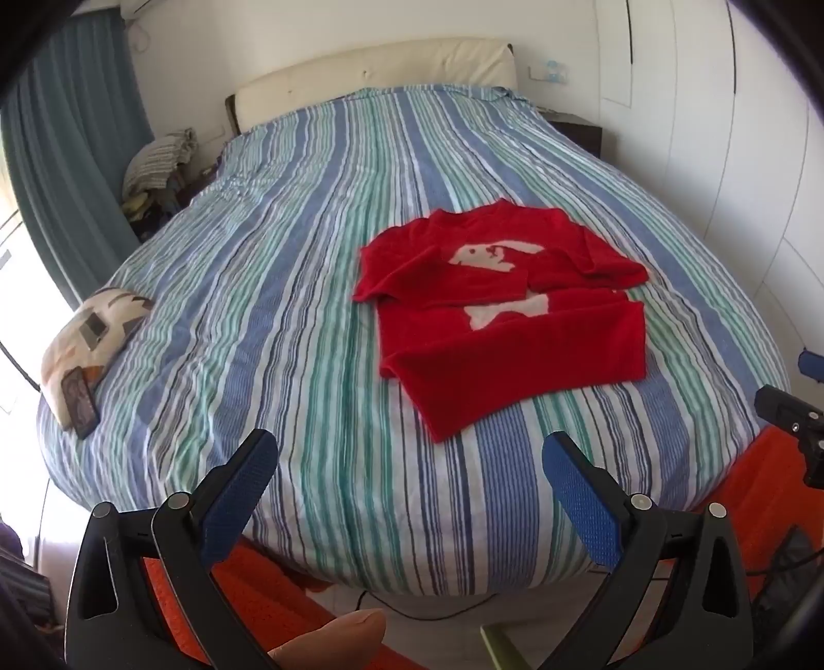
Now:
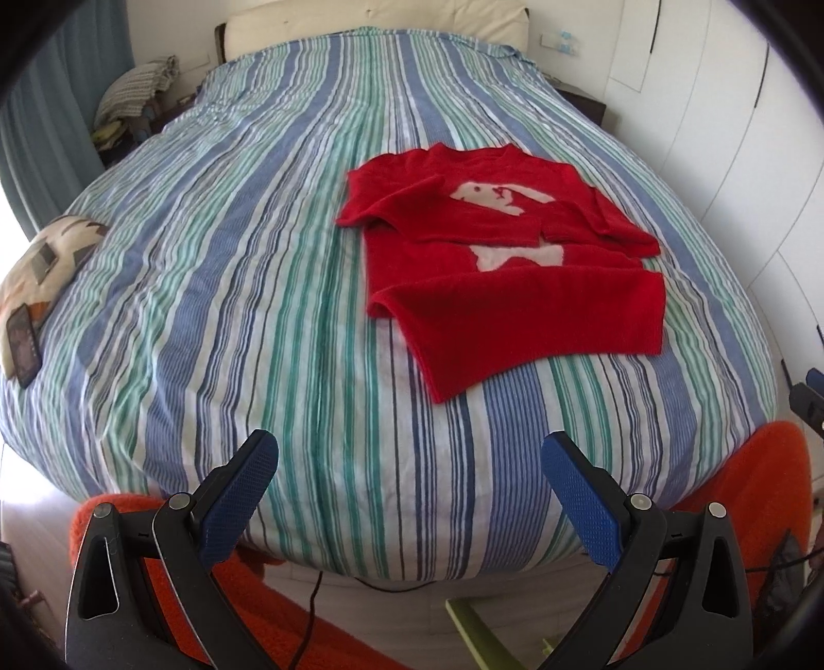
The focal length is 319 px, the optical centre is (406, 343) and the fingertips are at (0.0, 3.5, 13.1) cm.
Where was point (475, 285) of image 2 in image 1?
[466, 344]
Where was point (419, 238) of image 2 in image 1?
[422, 306]
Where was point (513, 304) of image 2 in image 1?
[498, 355]
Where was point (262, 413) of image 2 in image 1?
[301, 457]
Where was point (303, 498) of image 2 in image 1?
[334, 521]
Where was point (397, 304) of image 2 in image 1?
[400, 368]
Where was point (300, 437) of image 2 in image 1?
[331, 474]
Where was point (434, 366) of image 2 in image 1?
[433, 415]
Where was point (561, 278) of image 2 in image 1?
[544, 325]
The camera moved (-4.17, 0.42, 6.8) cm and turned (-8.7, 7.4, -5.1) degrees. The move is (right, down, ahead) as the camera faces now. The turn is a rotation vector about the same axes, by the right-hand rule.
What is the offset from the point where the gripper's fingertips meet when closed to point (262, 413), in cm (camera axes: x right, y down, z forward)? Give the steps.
Same point in image 1: (301, 457)
Lens distortion: too large to triangulate
Depth ~ 24.7 cm
Right of the camera ~ -12.2 cm
Down from the camera ~ 5.9 cm
Offset = (right, down, depth) - fingertips = (-12.2, 5.9, 24.7) - (0.0, 3.5, 13.1) = (-12.2, 2.4, 11.6) cm
Between the fingers? no
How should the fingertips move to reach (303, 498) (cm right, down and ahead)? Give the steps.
Same point in image 1: (334, 521)
Lens distortion: too large to triangulate
Depth ~ 22.6 cm
Right of the camera ~ -8.3 cm
Down from the camera ~ 12.5 cm
Offset = (right, down, depth) - fingertips = (-8.3, 12.5, 22.6) - (0.0, 3.5, 13.1) = (-8.3, 9.0, 9.5) cm
Between the fingers? no
